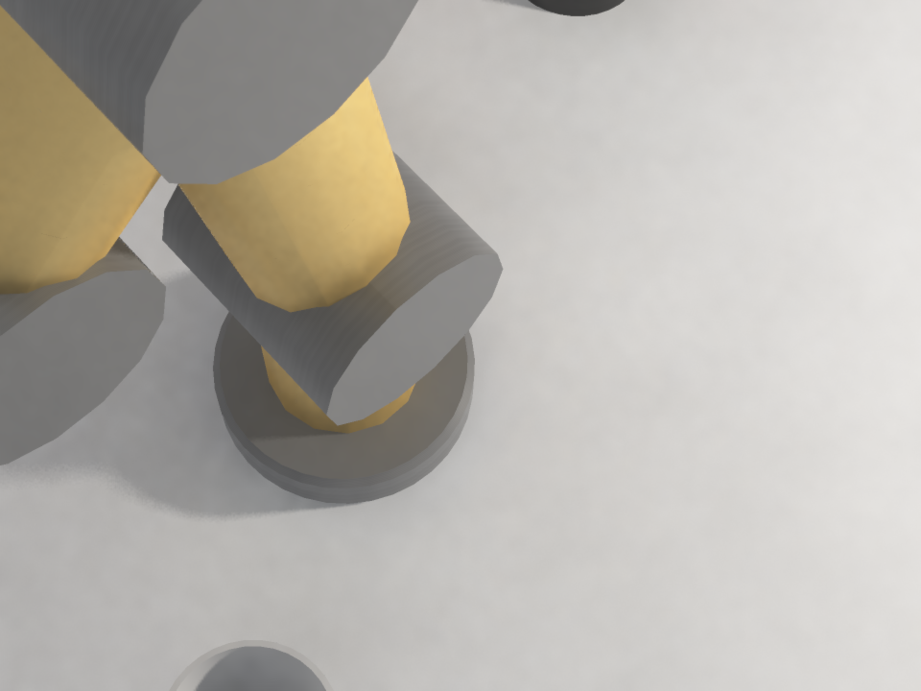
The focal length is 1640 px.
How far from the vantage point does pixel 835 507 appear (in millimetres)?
899

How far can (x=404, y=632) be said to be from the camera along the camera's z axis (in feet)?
2.84

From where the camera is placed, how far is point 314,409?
0.84m

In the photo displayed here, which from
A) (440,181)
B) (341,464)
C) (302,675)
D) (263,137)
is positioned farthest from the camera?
(440,181)

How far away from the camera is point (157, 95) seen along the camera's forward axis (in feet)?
1.42

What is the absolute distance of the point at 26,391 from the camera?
0.62m

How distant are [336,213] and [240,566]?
0.32 m

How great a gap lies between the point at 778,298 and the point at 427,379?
215 mm

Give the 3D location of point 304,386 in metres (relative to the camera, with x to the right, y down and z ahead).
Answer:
(-0.070, 0.018, 0.734)

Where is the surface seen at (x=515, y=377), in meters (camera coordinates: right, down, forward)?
(0.031, 0.018, 0.923)

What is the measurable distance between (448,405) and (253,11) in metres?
0.46

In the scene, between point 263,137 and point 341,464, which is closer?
point 263,137

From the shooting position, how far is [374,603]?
0.87 meters

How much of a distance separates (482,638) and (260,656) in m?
0.14

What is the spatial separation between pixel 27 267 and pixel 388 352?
0.664ft

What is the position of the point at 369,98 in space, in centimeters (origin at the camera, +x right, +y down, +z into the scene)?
(-3.4, -9.1, 60.7)

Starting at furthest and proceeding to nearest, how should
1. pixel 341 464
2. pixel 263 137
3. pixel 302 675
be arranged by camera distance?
pixel 341 464
pixel 302 675
pixel 263 137

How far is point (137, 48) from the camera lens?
1.398 ft

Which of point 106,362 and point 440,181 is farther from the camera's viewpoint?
point 440,181

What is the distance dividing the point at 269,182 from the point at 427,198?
174 millimetres

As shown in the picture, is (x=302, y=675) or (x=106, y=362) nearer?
(x=106, y=362)

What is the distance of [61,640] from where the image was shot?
33.87 inches

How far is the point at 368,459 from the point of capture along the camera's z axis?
0.87 metres
